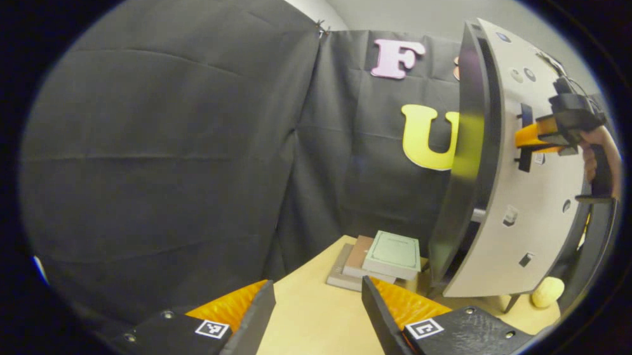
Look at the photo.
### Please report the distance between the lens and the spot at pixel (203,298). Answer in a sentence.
The range from the camera to the spot at pixel (203,298) is 26.3 in.

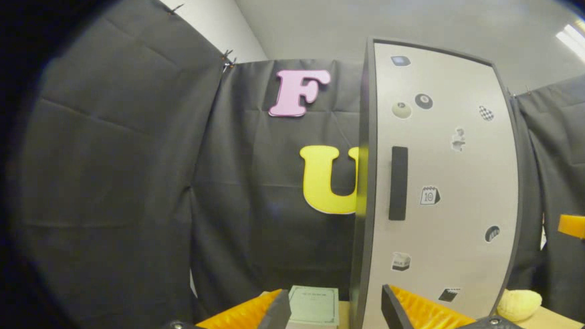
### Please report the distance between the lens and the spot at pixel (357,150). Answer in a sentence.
The range from the camera to the spot at pixel (357,150) is 35.3 in.

